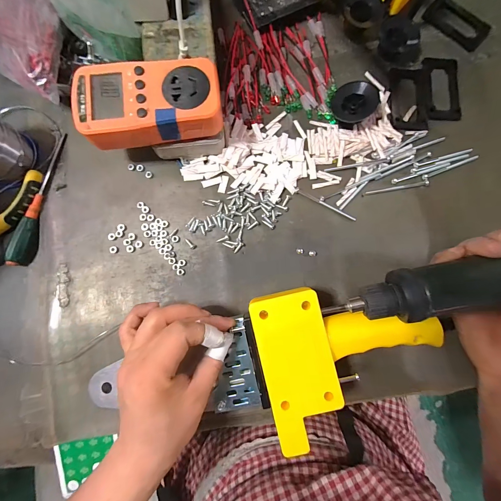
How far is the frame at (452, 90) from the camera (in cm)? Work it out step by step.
Edges: (439, 58), (444, 121)
Real size ≈ 7.6 cm
Apparent size = √((444 − 439)² + (121 − 58)²) = 63 px
Focal length ≈ 260 px
Depth = focal length × real size ÷ apparent size = 260 × 7.6 ÷ 63 = 31.4 cm
